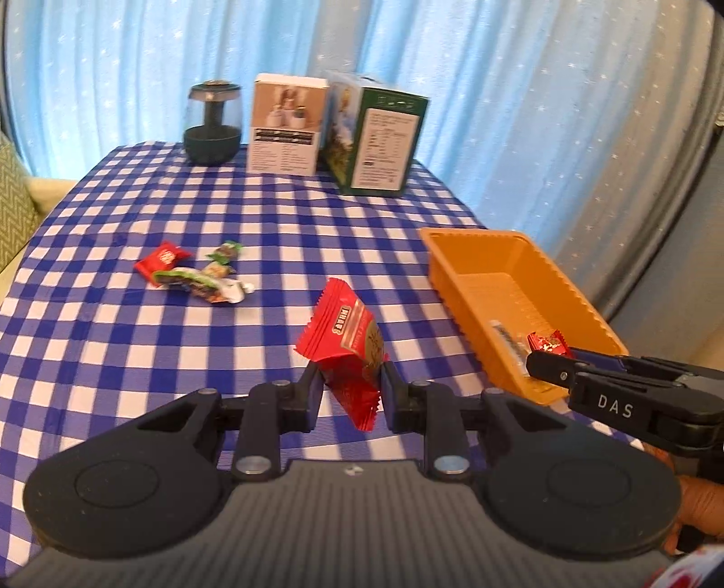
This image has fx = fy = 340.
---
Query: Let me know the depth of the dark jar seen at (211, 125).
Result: 0.574 meters
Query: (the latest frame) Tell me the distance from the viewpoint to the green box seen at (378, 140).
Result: 0.545 meters
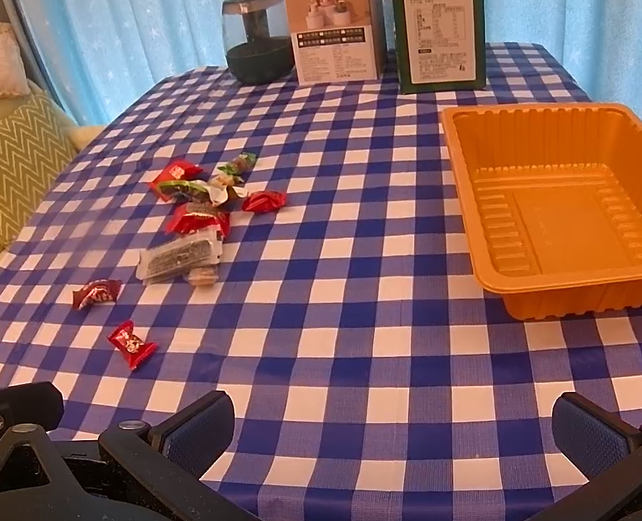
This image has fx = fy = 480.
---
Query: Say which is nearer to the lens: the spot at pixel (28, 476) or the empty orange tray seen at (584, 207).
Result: the spot at pixel (28, 476)
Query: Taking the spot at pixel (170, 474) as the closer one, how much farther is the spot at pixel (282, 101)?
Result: 0.671 meters
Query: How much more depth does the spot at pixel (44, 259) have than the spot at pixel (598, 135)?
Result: 0.074 meters
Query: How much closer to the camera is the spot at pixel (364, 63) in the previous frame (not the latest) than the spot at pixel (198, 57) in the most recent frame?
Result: 0.468 meters
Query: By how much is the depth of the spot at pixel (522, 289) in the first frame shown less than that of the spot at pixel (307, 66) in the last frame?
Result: 0.275 meters
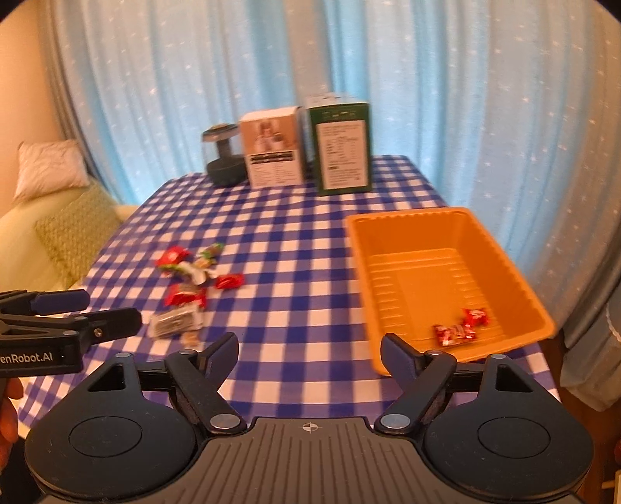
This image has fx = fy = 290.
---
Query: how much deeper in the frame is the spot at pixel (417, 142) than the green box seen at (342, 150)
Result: 0.235 meters
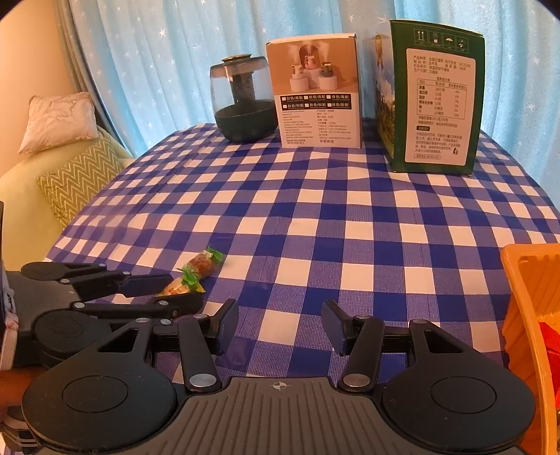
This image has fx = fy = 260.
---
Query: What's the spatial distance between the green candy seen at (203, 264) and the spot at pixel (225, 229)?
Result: 0.060 meters
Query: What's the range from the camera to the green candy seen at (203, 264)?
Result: 0.239 meters
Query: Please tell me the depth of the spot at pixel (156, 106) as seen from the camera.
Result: 0.929 meters
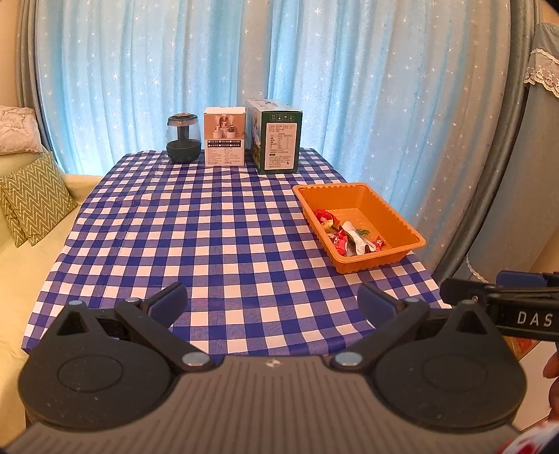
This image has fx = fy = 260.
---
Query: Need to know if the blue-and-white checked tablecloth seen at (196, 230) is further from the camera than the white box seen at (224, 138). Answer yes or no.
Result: no
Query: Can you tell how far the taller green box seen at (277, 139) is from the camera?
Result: 0.761 meters
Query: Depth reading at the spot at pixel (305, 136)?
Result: 1.060 meters
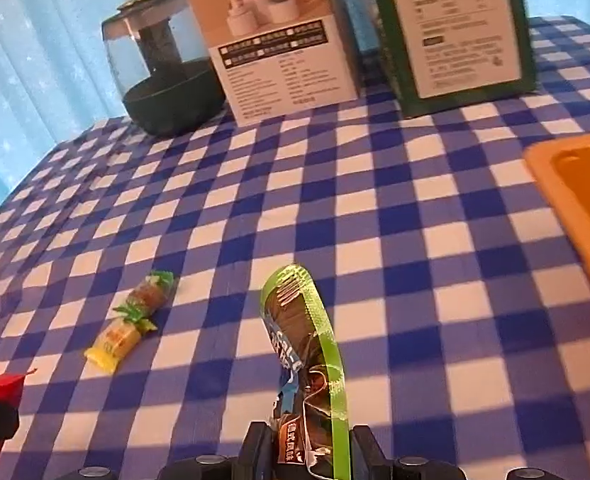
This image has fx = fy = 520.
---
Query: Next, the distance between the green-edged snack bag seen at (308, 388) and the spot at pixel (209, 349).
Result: 0.169 meters
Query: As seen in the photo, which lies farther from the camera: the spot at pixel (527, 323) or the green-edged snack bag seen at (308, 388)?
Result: the spot at pixel (527, 323)
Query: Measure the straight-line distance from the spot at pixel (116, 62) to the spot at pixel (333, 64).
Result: 0.265 meters
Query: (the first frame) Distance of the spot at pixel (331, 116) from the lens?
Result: 0.622 meters
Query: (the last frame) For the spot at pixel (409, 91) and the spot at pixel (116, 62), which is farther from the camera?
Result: the spot at pixel (116, 62)
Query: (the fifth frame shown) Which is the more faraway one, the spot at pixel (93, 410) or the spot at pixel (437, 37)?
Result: the spot at pixel (437, 37)
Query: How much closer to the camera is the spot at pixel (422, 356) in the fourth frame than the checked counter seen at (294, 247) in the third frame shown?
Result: 0.445 meters
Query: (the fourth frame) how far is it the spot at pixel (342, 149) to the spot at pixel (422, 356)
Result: 0.371 meters
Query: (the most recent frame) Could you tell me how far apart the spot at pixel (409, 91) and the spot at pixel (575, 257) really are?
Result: 0.228 meters
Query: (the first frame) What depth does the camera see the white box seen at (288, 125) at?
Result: 0.565 meters
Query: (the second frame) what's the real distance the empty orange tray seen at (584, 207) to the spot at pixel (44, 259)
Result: 0.609 meters
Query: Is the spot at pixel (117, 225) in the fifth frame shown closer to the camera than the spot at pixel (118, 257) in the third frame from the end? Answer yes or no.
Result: no
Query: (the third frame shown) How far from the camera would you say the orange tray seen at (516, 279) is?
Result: 0.299 meters
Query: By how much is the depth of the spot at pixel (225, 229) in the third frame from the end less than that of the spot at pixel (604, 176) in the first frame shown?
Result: 0.608 meters
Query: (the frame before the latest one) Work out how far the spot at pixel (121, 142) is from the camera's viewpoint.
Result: 1.140 meters
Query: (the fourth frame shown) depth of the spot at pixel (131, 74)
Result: 0.835 meters
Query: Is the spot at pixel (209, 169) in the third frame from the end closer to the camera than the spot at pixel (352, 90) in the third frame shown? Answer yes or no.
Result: yes
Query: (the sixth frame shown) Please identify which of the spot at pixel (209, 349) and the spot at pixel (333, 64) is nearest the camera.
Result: the spot at pixel (209, 349)
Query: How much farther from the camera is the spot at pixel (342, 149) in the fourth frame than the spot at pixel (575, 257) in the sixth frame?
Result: 0.114 meters
